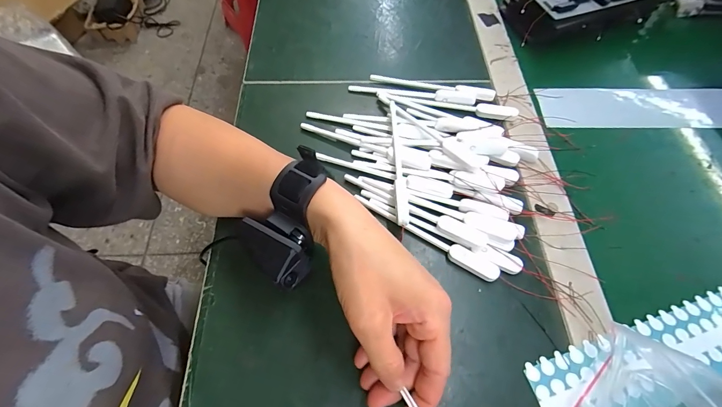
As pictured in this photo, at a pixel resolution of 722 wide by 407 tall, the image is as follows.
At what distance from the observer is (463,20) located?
0.480m

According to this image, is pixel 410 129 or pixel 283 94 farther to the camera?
pixel 283 94

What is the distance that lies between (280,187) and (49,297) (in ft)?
0.493

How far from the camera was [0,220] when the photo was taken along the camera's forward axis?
187mm

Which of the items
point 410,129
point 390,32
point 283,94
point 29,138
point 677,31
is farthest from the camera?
point 677,31

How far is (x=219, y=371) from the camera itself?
263 mm

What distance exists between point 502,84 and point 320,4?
280mm

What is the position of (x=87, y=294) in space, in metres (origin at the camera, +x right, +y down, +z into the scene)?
(-0.189, 0.063, 0.238)

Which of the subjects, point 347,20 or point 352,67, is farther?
point 347,20

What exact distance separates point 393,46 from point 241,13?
1.226 meters

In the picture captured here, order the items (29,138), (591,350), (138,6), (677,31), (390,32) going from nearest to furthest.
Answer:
(29,138) < (591,350) < (390,32) < (677,31) < (138,6)

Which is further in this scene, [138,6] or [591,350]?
[138,6]

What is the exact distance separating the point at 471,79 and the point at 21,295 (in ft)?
1.441

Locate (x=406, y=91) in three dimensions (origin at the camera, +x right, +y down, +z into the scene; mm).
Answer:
(53, -129, 397)

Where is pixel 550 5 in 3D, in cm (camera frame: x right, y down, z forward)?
(22.5, -23.4, 40.8)

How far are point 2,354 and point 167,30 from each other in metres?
1.723

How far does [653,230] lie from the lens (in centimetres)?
33.2

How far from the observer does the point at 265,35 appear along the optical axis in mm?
454

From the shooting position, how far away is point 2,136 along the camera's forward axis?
0.194m

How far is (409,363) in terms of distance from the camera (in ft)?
0.784

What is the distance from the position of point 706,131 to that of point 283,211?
0.477 m

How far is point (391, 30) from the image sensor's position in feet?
1.492

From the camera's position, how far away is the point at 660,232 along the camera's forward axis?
0.331 meters
